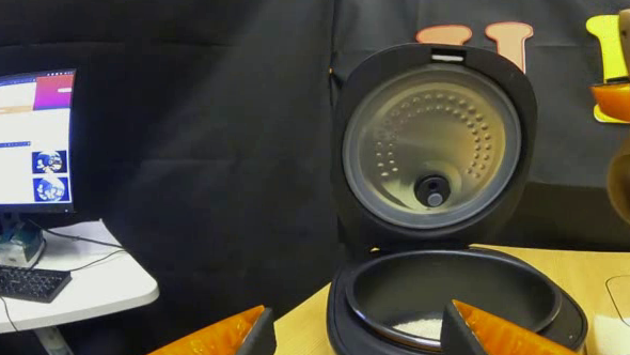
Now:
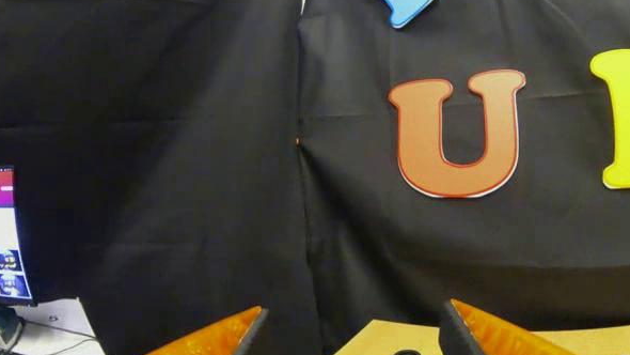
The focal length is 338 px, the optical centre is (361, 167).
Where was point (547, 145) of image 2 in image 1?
[547, 83]
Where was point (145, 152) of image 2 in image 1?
[192, 72]
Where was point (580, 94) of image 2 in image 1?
[577, 46]
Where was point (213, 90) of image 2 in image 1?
[258, 23]
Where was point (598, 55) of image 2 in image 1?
[593, 18]
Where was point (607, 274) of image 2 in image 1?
[596, 194]
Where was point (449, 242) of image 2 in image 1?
hidden
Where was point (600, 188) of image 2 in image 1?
[591, 121]
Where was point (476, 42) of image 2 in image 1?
[494, 0]
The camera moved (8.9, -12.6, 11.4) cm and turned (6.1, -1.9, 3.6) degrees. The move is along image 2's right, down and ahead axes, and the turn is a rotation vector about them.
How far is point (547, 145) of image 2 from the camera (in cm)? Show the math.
In image 1: (547, 83)
Lens distortion: too large to triangulate
Estimated depth ≈ 56.0 cm
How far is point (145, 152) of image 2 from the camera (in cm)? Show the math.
In image 1: (192, 72)
Lens distortion: too large to triangulate
Estimated depth ≈ 68.3 cm
